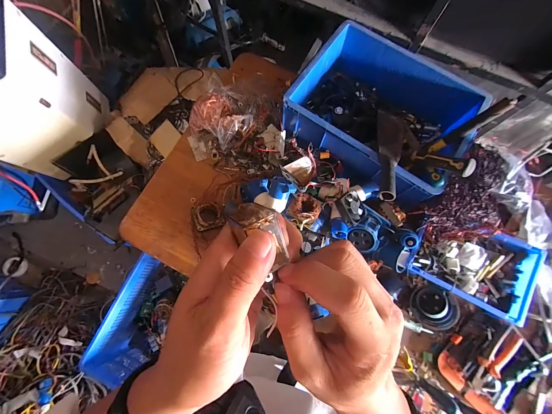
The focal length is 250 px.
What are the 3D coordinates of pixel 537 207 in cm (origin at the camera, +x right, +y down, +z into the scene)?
(76.1, 0.1, 72.8)

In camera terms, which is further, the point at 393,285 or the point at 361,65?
the point at 361,65

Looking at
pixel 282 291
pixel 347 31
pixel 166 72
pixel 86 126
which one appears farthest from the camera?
pixel 166 72

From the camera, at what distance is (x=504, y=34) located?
69.4 centimetres

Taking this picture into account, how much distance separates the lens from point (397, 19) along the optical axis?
0.737 metres

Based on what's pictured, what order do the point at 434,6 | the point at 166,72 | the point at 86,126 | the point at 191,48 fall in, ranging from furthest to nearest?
the point at 191,48, the point at 166,72, the point at 86,126, the point at 434,6

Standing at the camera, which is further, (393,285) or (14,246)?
(14,246)

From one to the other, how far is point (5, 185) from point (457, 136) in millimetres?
1917

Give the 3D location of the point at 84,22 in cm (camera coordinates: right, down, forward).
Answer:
(-88.5, -85.4, 115.6)

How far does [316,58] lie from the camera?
2.403ft

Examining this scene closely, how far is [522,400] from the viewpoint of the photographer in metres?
0.718

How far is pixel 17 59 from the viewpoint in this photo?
30.07 inches

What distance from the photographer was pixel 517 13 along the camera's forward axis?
653mm

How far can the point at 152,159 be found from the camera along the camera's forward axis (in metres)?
1.187

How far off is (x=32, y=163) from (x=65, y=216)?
68.1 cm

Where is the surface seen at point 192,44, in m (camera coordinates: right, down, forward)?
(-0.462, -0.899, 1.386)

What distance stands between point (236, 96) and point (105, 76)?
3.152 feet

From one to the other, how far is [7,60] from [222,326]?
3.559 feet

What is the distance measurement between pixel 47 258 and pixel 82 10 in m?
1.390

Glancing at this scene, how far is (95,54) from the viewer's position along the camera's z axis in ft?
4.147

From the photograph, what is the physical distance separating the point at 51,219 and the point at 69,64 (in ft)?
3.316

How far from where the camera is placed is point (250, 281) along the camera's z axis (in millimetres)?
122

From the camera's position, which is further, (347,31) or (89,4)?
(89,4)
